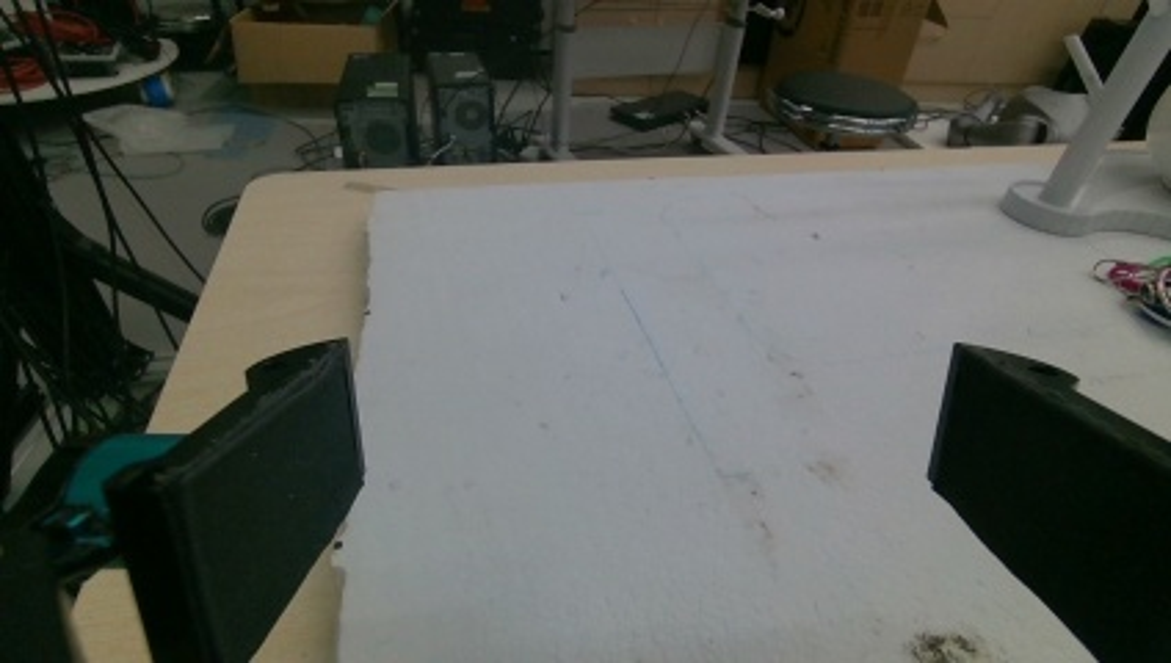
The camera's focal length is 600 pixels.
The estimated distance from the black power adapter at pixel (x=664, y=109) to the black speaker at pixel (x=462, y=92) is 90.8 centimetres.
